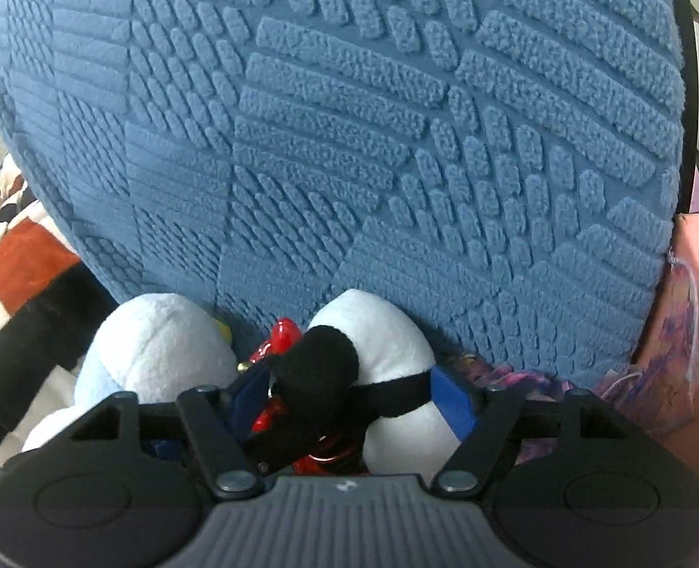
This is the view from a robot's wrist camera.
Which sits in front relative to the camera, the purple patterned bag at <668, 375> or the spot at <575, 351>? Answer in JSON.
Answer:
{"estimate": "purple patterned bag at <668, 375>"}
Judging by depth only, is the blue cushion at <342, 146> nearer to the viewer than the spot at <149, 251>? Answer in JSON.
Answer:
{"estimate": true}
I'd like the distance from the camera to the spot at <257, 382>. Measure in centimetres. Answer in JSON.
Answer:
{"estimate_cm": 12.3}
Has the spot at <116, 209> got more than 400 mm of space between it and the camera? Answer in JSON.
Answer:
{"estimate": false}
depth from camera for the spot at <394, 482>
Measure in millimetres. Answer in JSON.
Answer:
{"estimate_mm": 57}
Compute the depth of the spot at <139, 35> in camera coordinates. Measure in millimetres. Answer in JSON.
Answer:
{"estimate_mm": 103}
